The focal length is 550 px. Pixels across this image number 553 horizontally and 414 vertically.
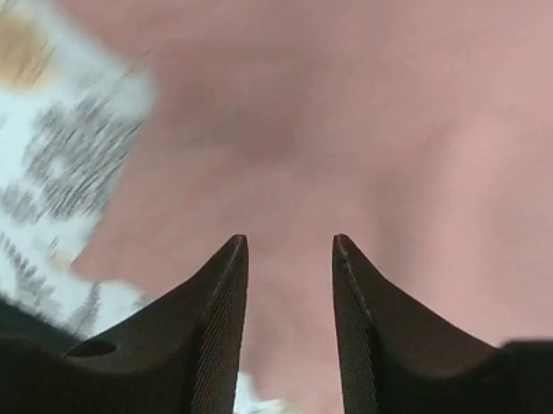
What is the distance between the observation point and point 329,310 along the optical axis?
222 millimetres

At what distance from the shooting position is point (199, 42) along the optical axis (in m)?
0.166

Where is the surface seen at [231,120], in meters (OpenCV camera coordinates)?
(-0.015, -0.029, 0.180)

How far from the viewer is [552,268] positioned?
194mm

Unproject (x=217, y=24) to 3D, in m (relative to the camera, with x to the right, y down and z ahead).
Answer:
(-0.018, -0.055, 0.162)

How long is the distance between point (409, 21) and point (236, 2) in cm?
5.0

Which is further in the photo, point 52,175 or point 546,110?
point 52,175

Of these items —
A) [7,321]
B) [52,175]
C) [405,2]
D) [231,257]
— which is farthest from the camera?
[7,321]

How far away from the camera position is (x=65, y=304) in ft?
0.805

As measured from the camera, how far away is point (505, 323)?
212mm

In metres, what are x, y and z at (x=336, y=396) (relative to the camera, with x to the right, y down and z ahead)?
(0.028, 0.086, 0.252)

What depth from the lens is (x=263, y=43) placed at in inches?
6.43

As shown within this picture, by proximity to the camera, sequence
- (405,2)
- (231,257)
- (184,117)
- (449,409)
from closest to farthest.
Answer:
(449,409) < (231,257) < (405,2) < (184,117)

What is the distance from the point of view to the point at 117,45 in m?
0.171

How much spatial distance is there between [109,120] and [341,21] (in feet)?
0.282

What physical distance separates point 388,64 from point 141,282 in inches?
5.31

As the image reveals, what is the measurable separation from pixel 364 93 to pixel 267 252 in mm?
74

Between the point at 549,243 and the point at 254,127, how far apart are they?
0.361 feet

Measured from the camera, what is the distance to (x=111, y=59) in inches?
6.86

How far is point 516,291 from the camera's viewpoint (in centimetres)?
20.2

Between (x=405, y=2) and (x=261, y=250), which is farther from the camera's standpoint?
(x=261, y=250)

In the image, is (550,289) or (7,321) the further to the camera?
(7,321)

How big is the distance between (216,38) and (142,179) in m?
0.062
